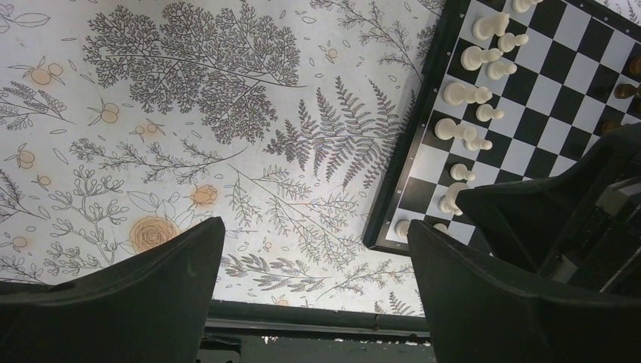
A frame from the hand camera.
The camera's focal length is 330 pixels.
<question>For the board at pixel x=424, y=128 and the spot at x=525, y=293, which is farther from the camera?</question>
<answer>The board at pixel x=424, y=128</answer>
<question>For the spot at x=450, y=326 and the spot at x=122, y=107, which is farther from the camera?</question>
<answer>The spot at x=122, y=107</answer>
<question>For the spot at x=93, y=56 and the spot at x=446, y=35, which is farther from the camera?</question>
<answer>The spot at x=446, y=35</answer>
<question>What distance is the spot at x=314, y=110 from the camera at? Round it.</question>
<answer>11 inches</answer>
